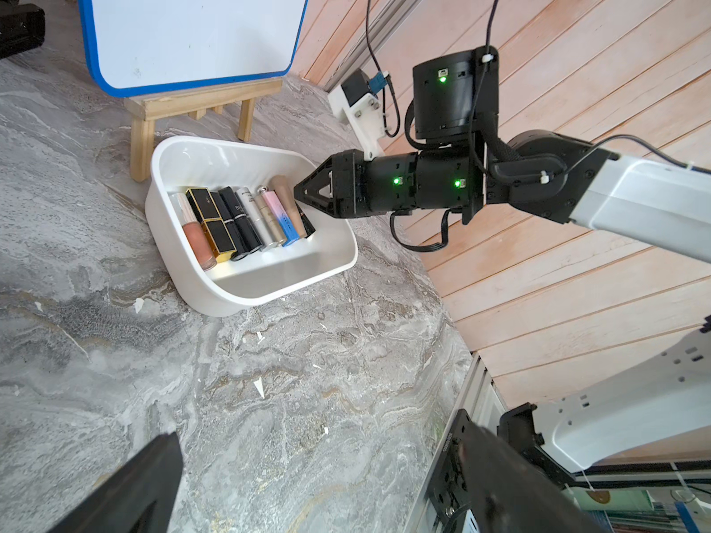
**Question:** Can you estimate how far the surface at [592, 107] is from the surface at [329, 301]? Reply in plain English.
**Answer:** Straight line: 0.574 metres.

**Question:** Roughly how far is the surface at [509, 314] from the surface at [387, 196] in the actual scene? Reply in plain English.
**Answer:** Looks like 0.518 metres.

**Question:** Need depth of the surface at [528, 378] from the camera. Reply in plain English.
**Answer:** Depth: 0.709 metres.

**Question:** Quick one: depth of the surface at [387, 196]? Reply in plain English.
**Answer:** Roughly 0.321 metres.

**Question:** Compute the depth of the surface at [509, 314] in camera coordinates. Reply in plain English.
**Answer:** Close to 0.705 metres.

**Question:** Less than 0.3 metres from the camera: is that where the surface at [119, 37] is?
**Answer:** yes

**Question:** What's nearer the camera in this picture, the surface at [636, 87] or the surface at [329, 301]? Reply in plain English.
**Answer:** The surface at [329, 301] is nearer.

